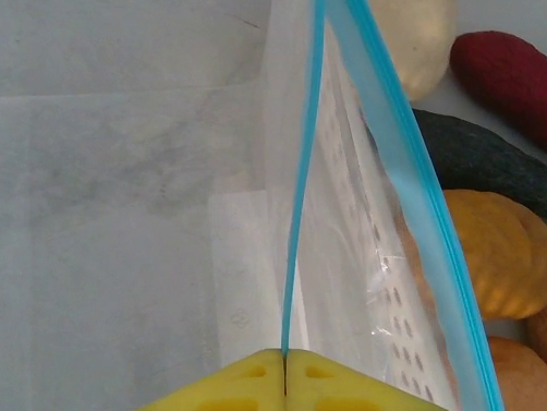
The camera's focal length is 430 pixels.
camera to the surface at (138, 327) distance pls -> 8.9 inches
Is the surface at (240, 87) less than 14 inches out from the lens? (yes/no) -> Yes
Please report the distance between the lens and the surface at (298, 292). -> 9.3 inches
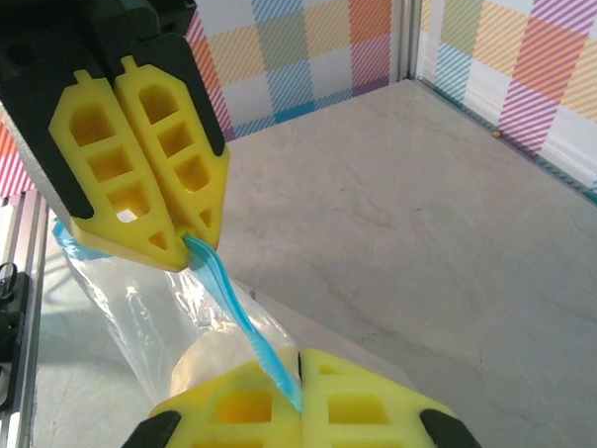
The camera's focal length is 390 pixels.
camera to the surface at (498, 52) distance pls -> 23.0 inches
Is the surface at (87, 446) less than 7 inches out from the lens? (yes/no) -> No
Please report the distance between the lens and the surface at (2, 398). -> 16.5 inches
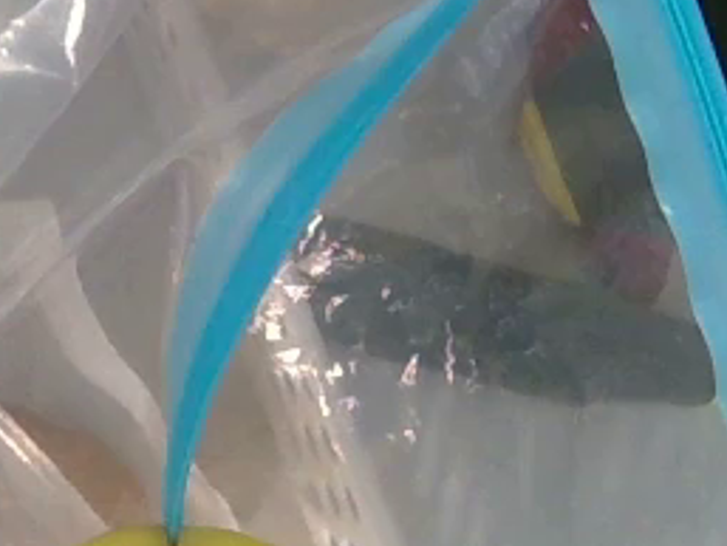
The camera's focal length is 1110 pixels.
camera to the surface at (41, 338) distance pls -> 11.6 inches
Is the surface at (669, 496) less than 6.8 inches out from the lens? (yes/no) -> No
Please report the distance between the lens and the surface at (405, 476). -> 12.7 inches
